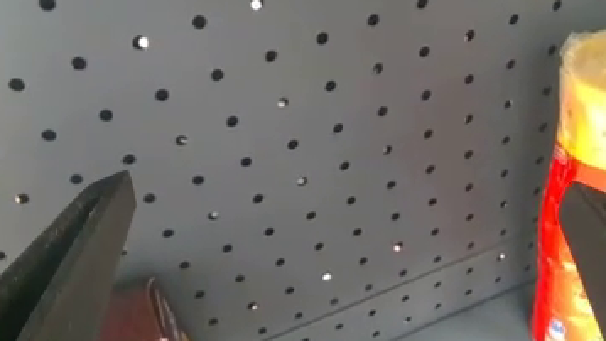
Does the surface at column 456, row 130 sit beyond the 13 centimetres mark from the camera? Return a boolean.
true
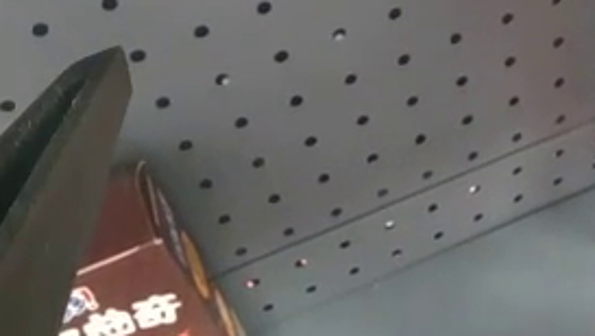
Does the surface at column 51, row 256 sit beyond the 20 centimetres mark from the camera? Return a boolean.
false
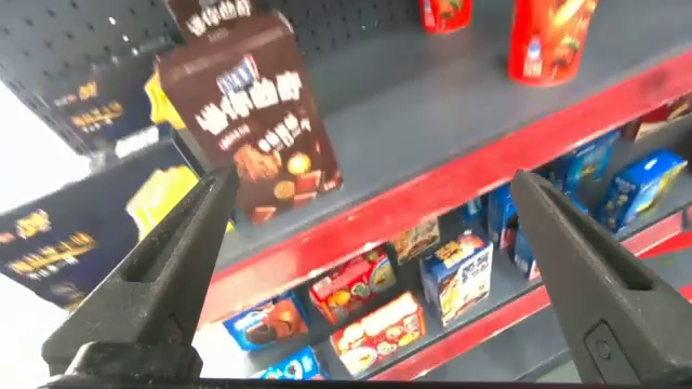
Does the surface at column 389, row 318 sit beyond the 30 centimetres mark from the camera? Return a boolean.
true
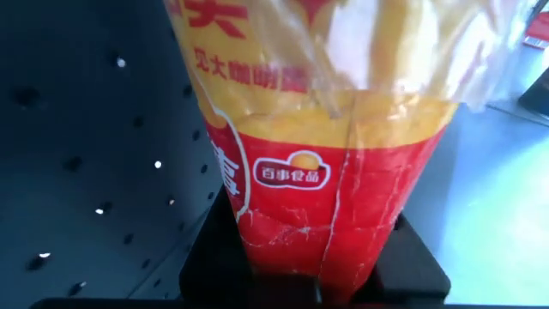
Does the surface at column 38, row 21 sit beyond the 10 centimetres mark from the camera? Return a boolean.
false
